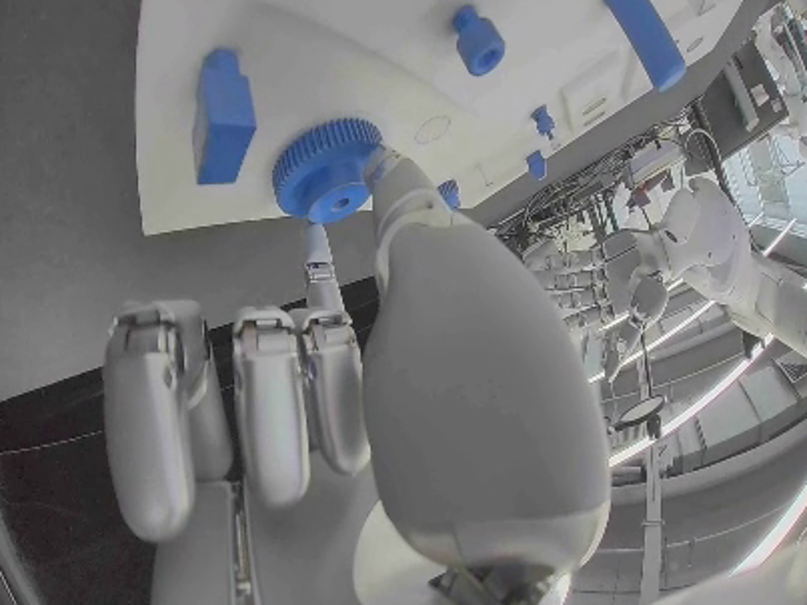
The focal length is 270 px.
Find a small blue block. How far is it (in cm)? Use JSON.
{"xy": [223, 113], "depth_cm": 5.4}
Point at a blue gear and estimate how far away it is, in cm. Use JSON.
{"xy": [329, 169], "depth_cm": 11.6}
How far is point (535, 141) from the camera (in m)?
0.233
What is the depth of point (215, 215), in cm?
12.6
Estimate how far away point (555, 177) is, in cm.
48.2
